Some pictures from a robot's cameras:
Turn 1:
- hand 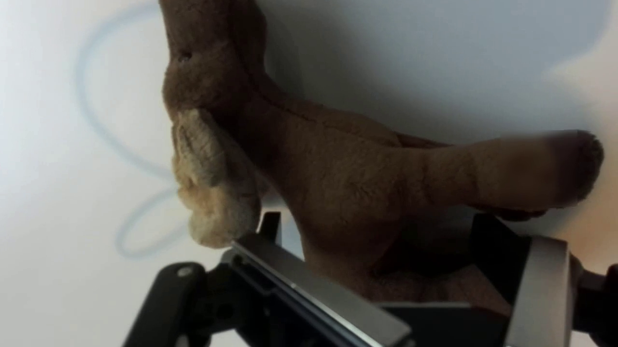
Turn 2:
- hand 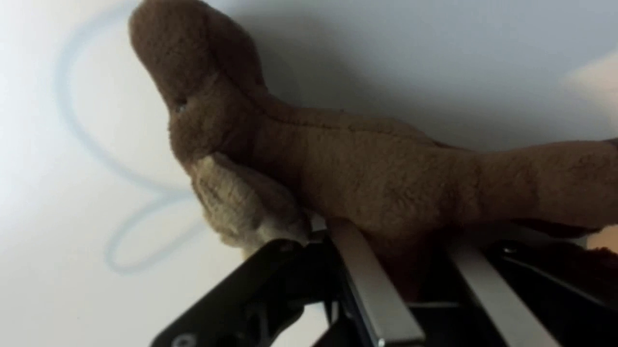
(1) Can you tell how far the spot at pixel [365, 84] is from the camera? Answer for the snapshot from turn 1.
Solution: 17 cm
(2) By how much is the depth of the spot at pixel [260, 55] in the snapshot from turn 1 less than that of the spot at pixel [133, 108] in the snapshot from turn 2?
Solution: 3 cm
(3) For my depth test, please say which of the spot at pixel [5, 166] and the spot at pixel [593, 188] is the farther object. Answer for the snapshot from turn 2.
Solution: the spot at pixel [5, 166]
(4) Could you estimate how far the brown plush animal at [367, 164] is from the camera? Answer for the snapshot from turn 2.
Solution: 12 cm
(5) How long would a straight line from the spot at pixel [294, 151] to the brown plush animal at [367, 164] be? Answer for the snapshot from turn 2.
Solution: 3 cm
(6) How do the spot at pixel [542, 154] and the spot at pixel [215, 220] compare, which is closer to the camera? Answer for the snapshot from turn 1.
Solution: the spot at pixel [542, 154]
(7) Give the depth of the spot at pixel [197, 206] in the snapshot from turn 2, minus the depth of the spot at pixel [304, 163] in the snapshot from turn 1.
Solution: 5 cm
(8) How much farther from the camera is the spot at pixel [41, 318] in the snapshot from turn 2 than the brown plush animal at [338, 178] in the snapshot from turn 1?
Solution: 11 cm
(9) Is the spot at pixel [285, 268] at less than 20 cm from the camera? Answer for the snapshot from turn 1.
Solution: yes
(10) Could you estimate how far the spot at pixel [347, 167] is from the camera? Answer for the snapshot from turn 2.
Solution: 12 cm
